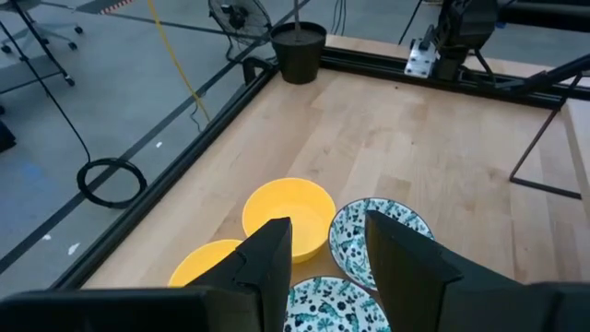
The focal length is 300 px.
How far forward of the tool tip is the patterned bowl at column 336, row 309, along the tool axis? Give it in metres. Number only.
0.138
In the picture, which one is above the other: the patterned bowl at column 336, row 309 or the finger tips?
the finger tips
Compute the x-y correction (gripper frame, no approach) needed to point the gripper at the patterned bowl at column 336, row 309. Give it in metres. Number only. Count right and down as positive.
0.029, 0.181
